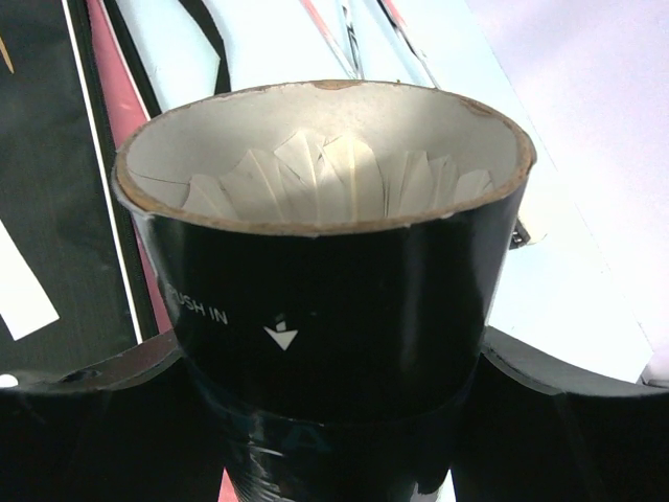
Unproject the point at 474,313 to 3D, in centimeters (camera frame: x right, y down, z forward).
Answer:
(2.4, 1.0, 7.1)

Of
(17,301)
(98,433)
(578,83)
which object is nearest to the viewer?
(98,433)

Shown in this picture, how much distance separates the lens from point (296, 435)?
0.236 feet

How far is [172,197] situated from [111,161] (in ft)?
0.80

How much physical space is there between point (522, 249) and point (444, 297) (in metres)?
0.50

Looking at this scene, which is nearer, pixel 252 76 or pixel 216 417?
pixel 216 417

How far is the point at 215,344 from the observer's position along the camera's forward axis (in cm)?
6.6

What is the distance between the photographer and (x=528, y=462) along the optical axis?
0.07 meters

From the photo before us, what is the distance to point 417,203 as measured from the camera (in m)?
0.10

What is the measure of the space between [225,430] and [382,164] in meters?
0.07

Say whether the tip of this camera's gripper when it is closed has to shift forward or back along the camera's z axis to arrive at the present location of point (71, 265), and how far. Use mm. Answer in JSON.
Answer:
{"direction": "forward", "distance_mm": 111}

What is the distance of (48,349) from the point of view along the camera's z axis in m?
0.25

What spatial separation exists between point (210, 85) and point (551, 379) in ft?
1.22

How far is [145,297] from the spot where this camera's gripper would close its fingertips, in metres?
0.18

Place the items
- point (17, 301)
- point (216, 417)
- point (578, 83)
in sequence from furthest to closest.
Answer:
point (578, 83) → point (17, 301) → point (216, 417)

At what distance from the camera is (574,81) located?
51.6 cm

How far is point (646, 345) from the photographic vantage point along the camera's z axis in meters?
0.61

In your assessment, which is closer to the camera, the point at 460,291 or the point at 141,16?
the point at 460,291

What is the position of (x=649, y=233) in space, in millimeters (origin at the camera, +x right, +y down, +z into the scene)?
(413, -27, 537)

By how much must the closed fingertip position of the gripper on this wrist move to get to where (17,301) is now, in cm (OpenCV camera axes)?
(-19.4, 1.2, 9.6)

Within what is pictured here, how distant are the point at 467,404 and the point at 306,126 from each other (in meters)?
0.08

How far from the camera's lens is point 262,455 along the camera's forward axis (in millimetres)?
79

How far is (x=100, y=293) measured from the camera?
26.3 cm

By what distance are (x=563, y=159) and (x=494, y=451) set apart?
0.59 metres

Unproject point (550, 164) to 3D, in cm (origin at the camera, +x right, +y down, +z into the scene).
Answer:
(30.2, -12.8, 58.1)

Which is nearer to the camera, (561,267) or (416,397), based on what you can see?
(416,397)

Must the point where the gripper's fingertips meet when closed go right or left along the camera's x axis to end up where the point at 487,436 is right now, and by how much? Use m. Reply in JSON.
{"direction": "right", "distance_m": 0.033}
